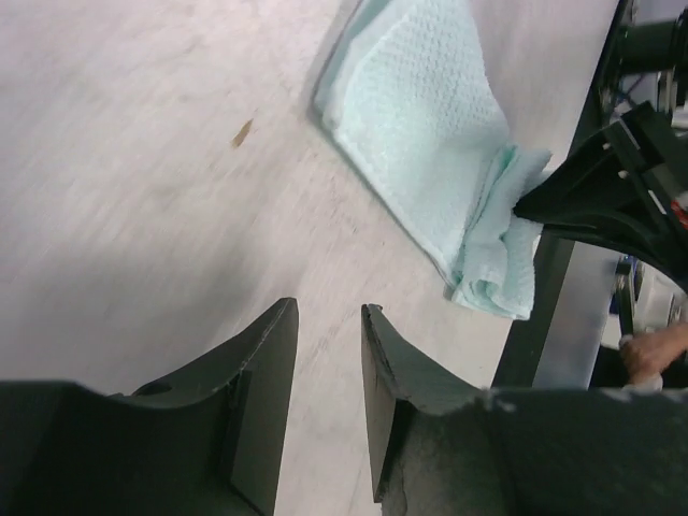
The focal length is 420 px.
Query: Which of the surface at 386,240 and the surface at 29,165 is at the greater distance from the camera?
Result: surface at 386,240
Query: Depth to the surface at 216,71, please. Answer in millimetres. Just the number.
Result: 141
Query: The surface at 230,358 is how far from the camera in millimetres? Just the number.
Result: 92
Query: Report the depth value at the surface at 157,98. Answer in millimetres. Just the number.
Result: 128
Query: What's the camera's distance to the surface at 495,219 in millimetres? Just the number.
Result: 311
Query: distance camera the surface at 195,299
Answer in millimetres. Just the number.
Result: 149
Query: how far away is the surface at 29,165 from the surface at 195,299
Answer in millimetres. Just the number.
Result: 63
